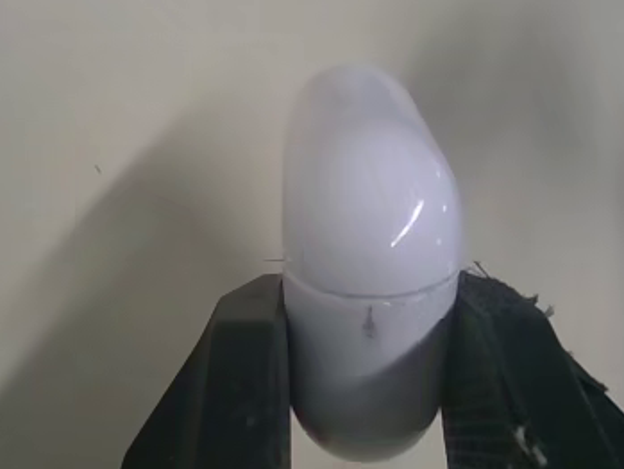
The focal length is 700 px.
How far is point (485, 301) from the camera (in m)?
0.07
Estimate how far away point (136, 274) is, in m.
0.13
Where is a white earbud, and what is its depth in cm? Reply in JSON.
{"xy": [372, 224], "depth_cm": 7.2}
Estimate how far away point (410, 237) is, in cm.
7.2
